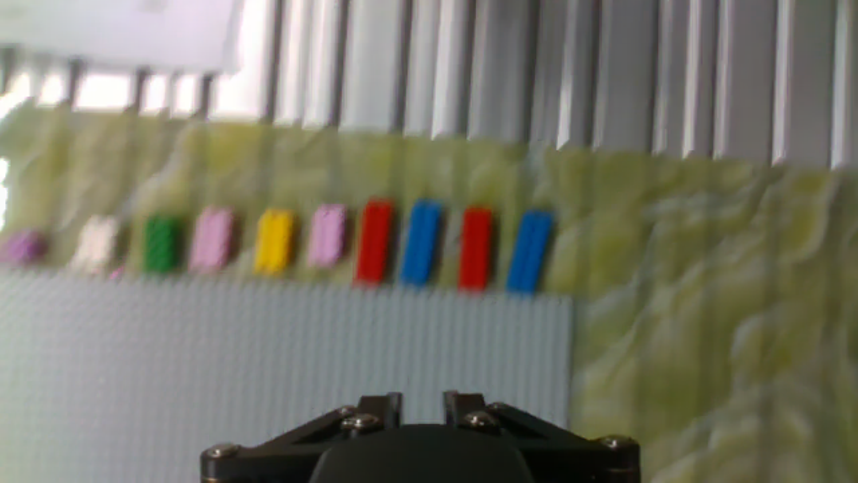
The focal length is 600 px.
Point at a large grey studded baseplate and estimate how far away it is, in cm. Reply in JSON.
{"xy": [158, 368], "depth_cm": 35.8}
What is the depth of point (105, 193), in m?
0.363
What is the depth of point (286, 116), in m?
0.373
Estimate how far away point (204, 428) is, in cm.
35.7
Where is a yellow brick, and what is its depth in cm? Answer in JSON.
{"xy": [278, 219], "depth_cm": 36.0}
